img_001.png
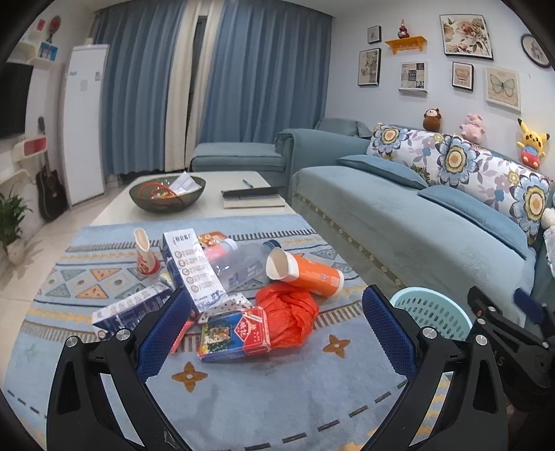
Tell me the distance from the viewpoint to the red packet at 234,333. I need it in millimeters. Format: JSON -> {"answer_mm": 237}
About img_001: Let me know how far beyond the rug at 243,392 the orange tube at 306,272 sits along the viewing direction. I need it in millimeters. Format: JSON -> {"answer_mm": 102}
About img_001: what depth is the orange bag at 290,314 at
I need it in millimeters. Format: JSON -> {"answer_mm": 268}
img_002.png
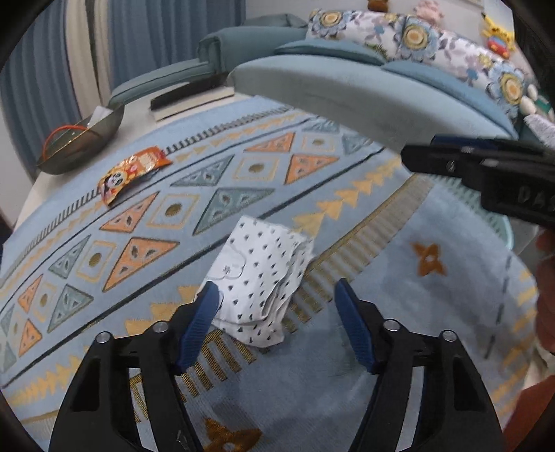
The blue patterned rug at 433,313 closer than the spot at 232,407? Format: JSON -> {"answer": false}
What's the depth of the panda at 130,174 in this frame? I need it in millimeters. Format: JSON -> {"answer_mm": 226}
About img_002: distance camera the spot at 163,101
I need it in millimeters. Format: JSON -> {"answer_mm": 396}
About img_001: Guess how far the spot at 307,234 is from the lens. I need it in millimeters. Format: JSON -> {"answer_mm": 567}
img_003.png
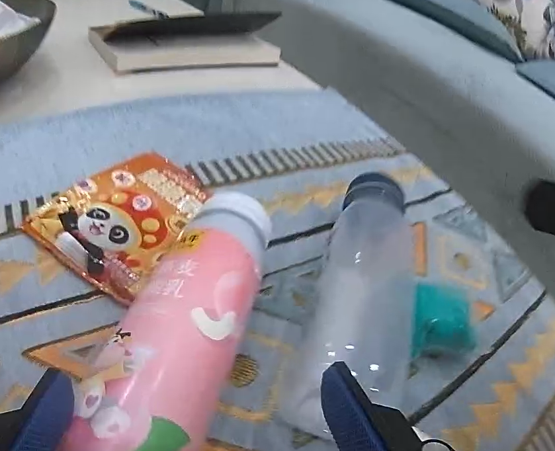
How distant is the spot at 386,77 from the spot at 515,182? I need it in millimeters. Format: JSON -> {"answer_mm": 340}
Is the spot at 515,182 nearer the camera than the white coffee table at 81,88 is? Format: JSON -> {"answer": false}
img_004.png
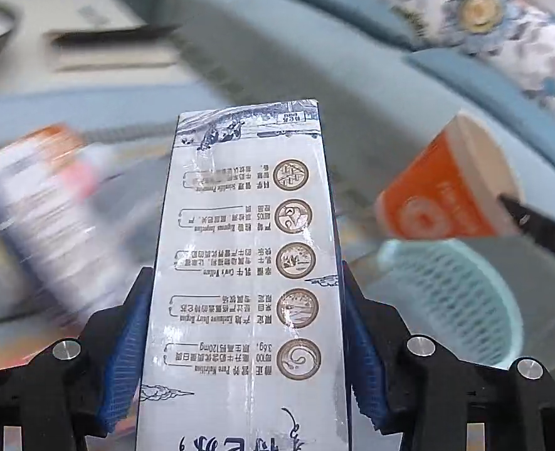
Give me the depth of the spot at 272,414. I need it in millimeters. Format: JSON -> {"answer_mm": 88}
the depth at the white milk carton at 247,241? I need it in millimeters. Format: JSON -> {"answer_mm": 114}
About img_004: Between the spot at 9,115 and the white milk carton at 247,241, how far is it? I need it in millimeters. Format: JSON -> {"answer_mm": 417}
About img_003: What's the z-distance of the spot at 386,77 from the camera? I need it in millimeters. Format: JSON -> {"answer_mm": 801}
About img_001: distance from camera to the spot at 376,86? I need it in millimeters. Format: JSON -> {"answer_mm": 1629}
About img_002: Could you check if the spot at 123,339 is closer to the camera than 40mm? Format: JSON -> {"answer": false}
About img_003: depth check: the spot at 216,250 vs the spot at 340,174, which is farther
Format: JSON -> {"answer": "spot at 340,174"}
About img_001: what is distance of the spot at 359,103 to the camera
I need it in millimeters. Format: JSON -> {"answer_mm": 1935}
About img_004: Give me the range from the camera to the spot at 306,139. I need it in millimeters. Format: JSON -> {"answer_mm": 132}
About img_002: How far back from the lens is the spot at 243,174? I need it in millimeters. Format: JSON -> {"answer_mm": 225}
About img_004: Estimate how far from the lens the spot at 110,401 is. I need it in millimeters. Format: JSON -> {"answer_mm": 70}
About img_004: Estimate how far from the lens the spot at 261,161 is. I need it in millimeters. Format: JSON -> {"answer_mm": 129}
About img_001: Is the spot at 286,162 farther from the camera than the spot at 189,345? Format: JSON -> {"answer": true}
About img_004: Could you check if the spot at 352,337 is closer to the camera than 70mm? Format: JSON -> {"answer": false}
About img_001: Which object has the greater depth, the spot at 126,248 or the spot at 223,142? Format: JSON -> {"answer": "spot at 223,142"}
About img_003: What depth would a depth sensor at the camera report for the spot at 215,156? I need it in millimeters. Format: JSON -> {"answer_mm": 304}
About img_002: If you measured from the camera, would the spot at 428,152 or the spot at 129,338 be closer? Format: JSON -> {"answer": "spot at 129,338"}
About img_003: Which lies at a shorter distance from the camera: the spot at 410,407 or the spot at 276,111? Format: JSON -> {"answer": "spot at 410,407"}
